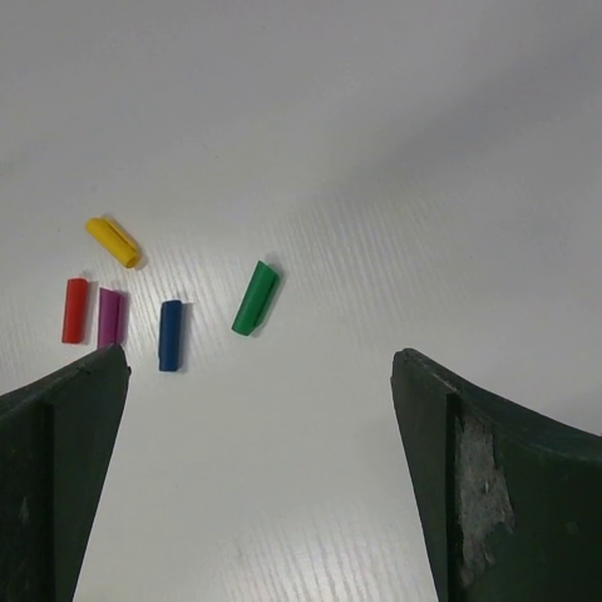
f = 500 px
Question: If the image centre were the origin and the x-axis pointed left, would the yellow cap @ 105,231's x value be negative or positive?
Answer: positive

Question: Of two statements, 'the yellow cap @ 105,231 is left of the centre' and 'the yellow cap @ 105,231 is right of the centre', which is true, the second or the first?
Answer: the first

